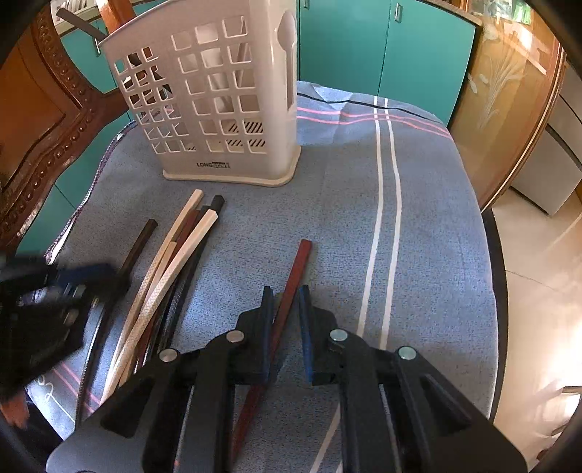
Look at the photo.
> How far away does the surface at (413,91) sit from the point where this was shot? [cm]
about 81.2 centimetres
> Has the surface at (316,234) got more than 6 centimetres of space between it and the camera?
yes
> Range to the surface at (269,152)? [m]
about 0.151 metres
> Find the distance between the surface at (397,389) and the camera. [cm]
about 5.3 centimetres
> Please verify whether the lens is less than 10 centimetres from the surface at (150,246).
no
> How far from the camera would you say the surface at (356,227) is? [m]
about 0.141 metres
